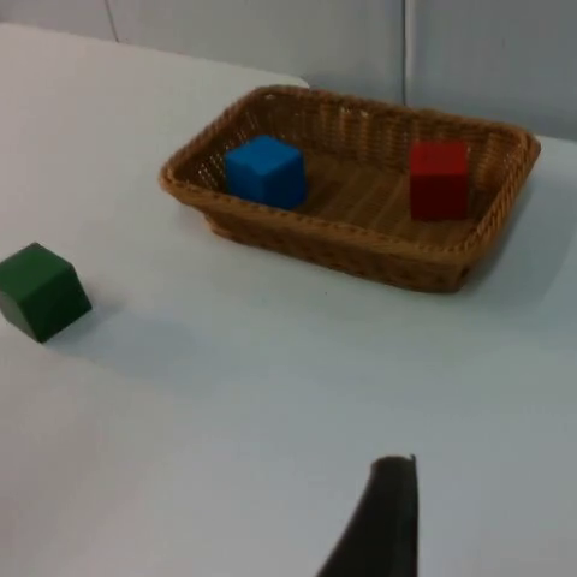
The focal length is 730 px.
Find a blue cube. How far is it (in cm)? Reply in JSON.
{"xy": [266, 168], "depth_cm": 62.4}
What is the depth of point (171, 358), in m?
0.553
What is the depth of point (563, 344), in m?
0.551
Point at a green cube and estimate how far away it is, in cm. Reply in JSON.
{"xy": [43, 299], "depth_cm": 55.3}
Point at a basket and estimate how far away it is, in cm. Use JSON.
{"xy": [343, 141], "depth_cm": 71.5}
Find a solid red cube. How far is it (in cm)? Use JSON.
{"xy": [439, 192], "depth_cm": 62.2}
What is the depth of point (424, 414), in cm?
50.7
